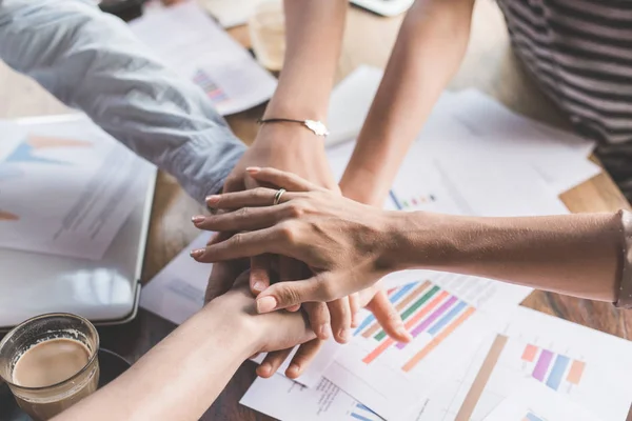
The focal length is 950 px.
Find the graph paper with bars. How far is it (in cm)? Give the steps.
Pixel: (412, 359)
Edge pixels: (353, 391), (484, 289)
Size in pixels = √((484 − 353)² + (391 − 289)²) = 166 px
True size ≈ 17.0 cm
Depth = focal length × true size ÷ size in pixels = 950 × 17.0 ÷ 166 = 97.3 cm
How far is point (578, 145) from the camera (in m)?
1.230
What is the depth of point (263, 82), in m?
1.318
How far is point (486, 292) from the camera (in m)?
1.032
